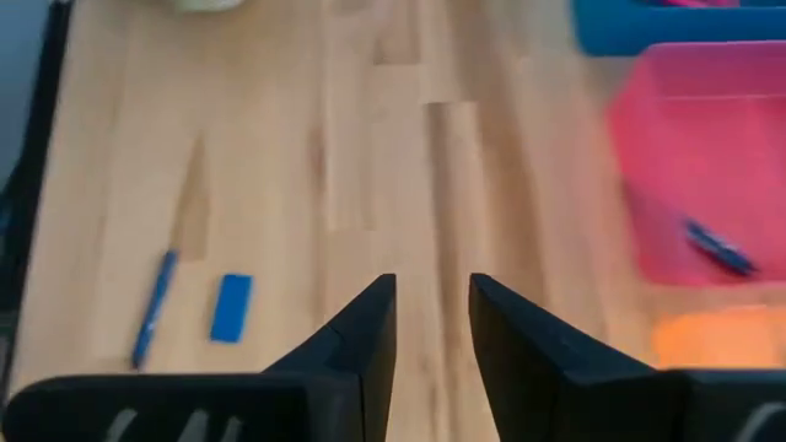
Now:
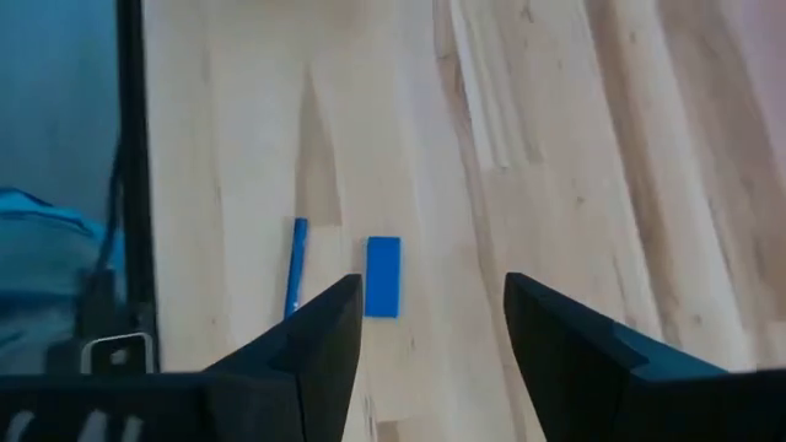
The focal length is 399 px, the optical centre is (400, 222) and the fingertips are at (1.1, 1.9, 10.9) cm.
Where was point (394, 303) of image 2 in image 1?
[237, 331]
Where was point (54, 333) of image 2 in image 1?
out of view
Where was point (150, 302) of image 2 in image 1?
[14, 312]
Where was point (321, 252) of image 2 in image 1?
[183, 282]
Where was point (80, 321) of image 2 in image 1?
out of view
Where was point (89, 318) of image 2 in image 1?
out of view
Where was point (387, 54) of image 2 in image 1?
[268, 128]
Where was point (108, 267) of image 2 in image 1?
out of view
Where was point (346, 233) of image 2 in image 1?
[208, 268]
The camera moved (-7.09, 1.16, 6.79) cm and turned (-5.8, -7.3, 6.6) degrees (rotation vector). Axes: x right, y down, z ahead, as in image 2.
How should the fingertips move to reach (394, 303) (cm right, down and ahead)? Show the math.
Same point in image 1: (237, 331)
Lens distortion: small
Without the rotation = (237, 331) rotated by (5.8, 7.3, -6.6) degrees = (307, 299)
Shift in x = 307 − 394 = -87 px
Pixels from centre = 307 − 400 = -93 px
Depth = (focal length × move right − pixels from centre × move ahead) / shift = (399 × (-7.09) − (-93) × 6.79) / (-87) = (-2828.91 − (-631.47)) / (-87) = -2197.44 / (-87) = 25.3 cm
Right of the camera = (x − centre x) × depth / focal length = (394 − 400) × 25.3 / 399 = -0.4 cm
Down from the camera = (y − centre y) × depth / focal length = (303 − 222) × 25.3 / 399 = 5.1 cm
Offset = (right, down, depth) − fingertips = (-0.4, 5.1, 25.3) − (1.1, 1.9, 10.9) = (-1.5, 3.2, 14.4) cm
If I closed now, would that point be between the fingertips? no
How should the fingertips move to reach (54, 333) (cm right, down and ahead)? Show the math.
Same point in image 1: out of view, so can't triangulate
Depth ≈ 22.4 cm
Right of the camera ≈ -19.7 cm
Down from the camera ≈ 6.3 cm
Offset = (right, down, depth) − fingertips = (-19.7, 6.3, 22.4) − (1.1, 1.9, 10.9) = (-20.8, 4.4, 11.5) cm
If I closed now, would that point be between the fingertips? no
